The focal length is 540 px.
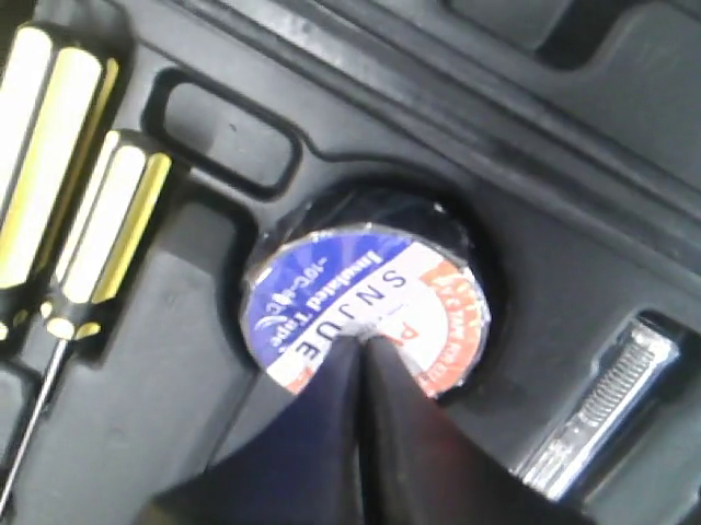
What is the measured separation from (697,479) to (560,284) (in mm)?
59

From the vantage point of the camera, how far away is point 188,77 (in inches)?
4.80

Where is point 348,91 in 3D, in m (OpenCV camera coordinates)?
(0.000, -0.028, 0.103)

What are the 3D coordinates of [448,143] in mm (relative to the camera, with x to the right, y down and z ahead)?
(19, -19, 105)

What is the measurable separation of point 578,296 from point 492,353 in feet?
0.07

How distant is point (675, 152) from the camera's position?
0.328 feet

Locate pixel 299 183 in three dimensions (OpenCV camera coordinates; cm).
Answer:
(-1.2, -1.3, 12.6)

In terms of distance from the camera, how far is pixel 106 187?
0.12 meters

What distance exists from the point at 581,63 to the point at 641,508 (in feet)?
0.34

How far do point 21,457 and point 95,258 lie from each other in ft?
0.23

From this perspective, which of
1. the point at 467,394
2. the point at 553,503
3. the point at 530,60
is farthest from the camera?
the point at 467,394

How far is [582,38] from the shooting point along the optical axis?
10.3cm

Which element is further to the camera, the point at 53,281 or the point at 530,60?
the point at 53,281

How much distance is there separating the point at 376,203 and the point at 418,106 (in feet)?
0.07

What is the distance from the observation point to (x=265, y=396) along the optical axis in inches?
5.39

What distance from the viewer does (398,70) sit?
10.1 centimetres

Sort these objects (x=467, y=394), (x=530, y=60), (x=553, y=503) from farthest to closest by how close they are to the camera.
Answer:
(x=467, y=394) → (x=530, y=60) → (x=553, y=503)

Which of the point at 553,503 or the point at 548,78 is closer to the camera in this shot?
the point at 553,503

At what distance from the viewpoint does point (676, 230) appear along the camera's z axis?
0.342 feet

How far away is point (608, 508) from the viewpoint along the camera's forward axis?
0.426ft

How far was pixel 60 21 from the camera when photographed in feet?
0.40

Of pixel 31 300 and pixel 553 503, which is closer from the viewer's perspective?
pixel 553 503

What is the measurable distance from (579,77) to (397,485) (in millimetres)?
77
